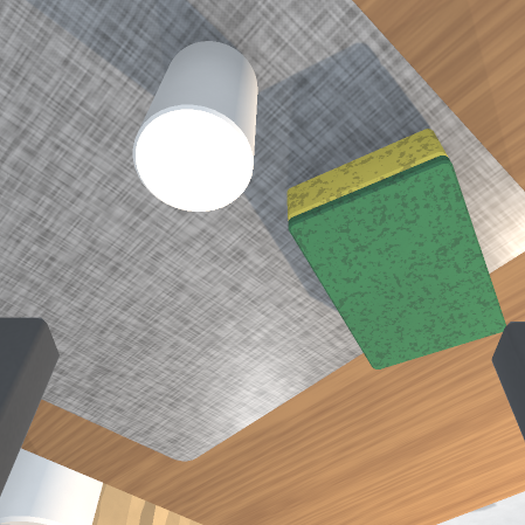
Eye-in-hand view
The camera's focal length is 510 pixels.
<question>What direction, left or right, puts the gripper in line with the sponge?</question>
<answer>right</answer>
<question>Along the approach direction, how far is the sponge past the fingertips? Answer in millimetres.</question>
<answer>115 mm</answer>
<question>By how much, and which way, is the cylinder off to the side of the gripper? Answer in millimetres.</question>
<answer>23 mm to the left</answer>
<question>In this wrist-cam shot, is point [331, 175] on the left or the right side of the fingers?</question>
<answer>right</answer>
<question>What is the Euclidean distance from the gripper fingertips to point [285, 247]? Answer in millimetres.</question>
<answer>174 mm</answer>
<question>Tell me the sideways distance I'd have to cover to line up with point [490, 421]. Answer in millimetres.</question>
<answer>158 mm to the right</answer>
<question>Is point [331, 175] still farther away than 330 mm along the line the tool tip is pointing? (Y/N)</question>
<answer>N</answer>
